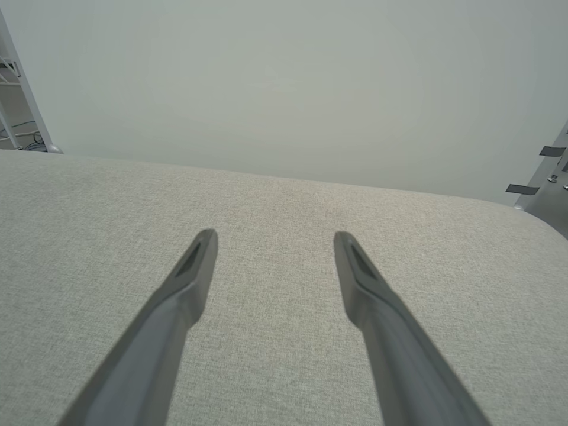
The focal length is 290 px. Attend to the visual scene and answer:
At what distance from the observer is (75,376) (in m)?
0.19

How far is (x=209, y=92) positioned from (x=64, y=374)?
1.827 feet

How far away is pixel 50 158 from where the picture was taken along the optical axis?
0.46 meters

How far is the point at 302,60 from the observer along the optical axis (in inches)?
21.69

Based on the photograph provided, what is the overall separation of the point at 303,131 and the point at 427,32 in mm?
278

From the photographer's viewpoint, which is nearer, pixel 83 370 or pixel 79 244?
pixel 83 370

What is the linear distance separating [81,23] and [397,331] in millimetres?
771

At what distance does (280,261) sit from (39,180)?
0.37 metres

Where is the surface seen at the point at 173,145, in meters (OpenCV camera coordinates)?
(-0.274, -0.166, 0.697)

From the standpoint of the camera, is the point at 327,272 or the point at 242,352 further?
the point at 327,272

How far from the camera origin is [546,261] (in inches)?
13.86

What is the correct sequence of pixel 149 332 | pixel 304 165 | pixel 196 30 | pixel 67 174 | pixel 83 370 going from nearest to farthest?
pixel 149 332 → pixel 83 370 → pixel 67 174 → pixel 196 30 → pixel 304 165

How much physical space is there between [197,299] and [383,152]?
2.072ft

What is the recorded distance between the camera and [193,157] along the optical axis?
709 millimetres

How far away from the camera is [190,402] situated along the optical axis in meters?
0.19

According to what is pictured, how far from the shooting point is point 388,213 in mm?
397

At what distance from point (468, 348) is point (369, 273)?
8.59 inches

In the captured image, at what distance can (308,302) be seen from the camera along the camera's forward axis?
26.1 cm

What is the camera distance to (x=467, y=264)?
327mm

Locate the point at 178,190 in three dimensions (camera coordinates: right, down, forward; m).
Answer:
(-0.145, -0.032, 0.392)

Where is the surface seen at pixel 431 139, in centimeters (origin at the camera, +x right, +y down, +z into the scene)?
(30.5, -15.2, 61.8)

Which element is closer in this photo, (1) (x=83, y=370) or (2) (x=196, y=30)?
(1) (x=83, y=370)

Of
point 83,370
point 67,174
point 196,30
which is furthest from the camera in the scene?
point 196,30
